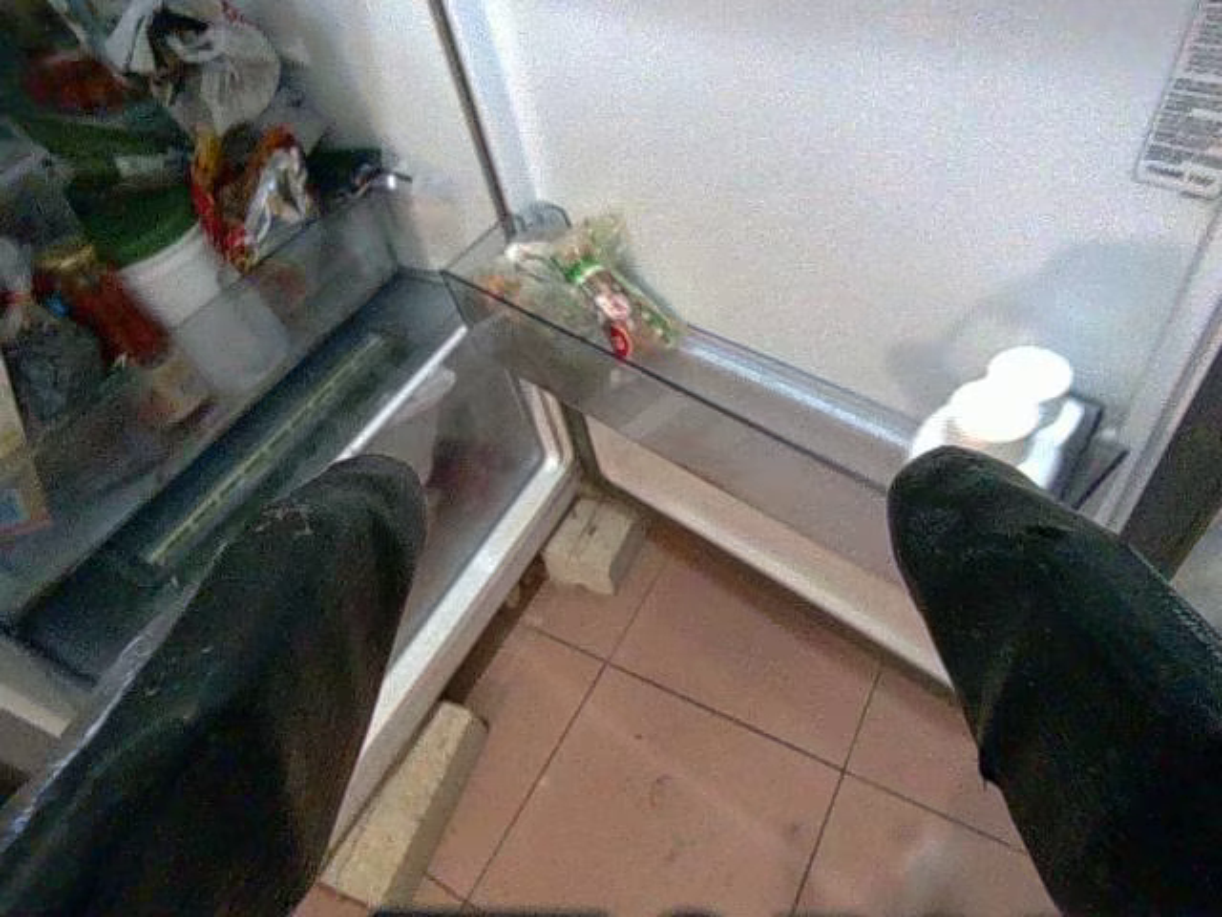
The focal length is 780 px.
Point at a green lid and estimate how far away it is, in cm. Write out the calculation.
Pixel: (128, 228)
Opposite edges: (89, 238), (189, 200)
Span in the image = √((189 - 89)² + (238 - 200)²) = 107 px
Real span ≈ 7.6 cm
Distance = focal length · real span / span in the image = 780 · 7.6 / 107 = 55.4 cm
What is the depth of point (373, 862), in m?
0.750
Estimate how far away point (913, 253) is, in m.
0.458
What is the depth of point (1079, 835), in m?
0.066
